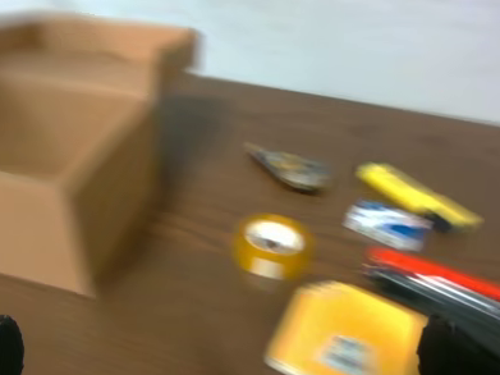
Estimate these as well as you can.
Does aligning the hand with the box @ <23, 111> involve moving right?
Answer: No.
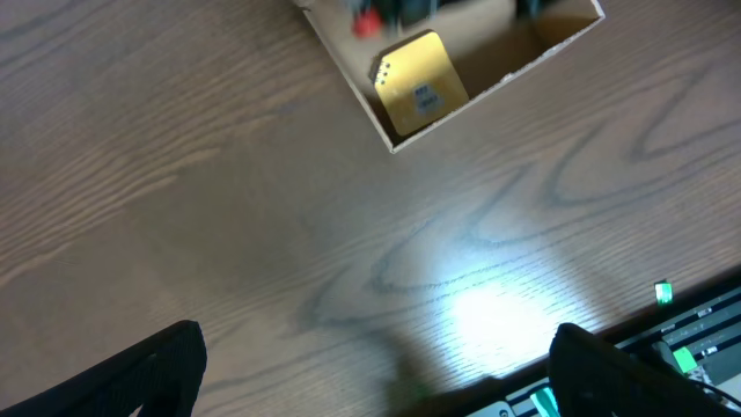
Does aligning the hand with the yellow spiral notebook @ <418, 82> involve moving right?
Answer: Yes.
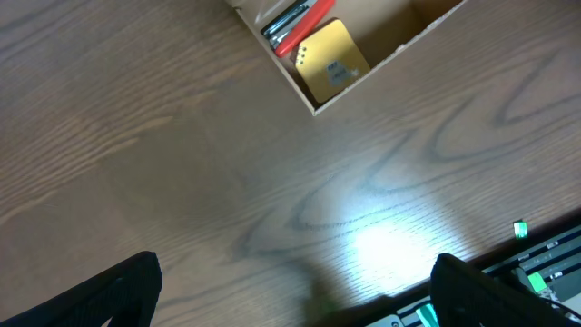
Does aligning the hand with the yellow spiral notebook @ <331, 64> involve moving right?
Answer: Yes.
